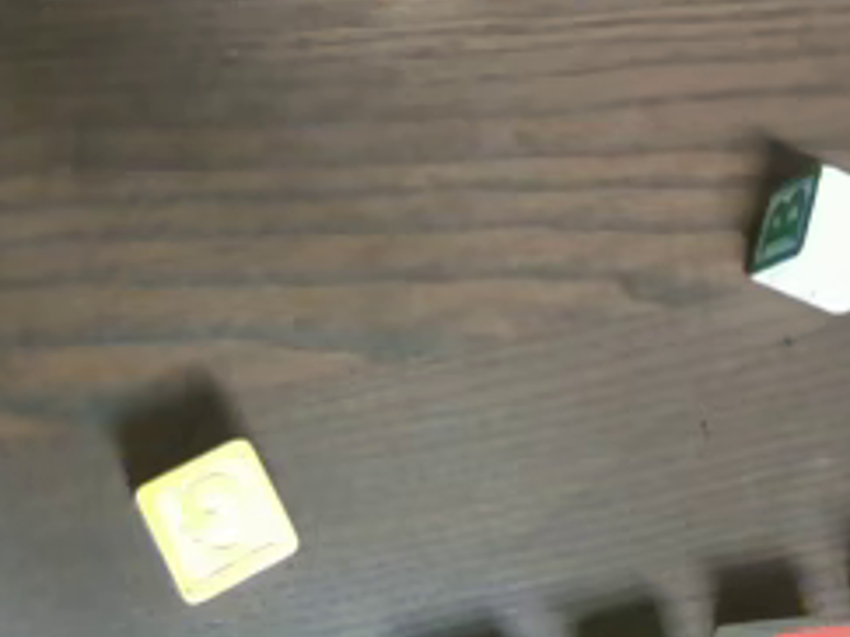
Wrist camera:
Width of the yellow-faced cube near column 218, row 526 greater than 10 millimetres?
yes
The pale cube near column 841, row 222 is how far from the yellow-faced cube near column 218, row 526? Roughly is fine.
about 190 millimetres
Say the depth of the pale cube near column 841, row 222. Roughly is fine.
about 314 millimetres
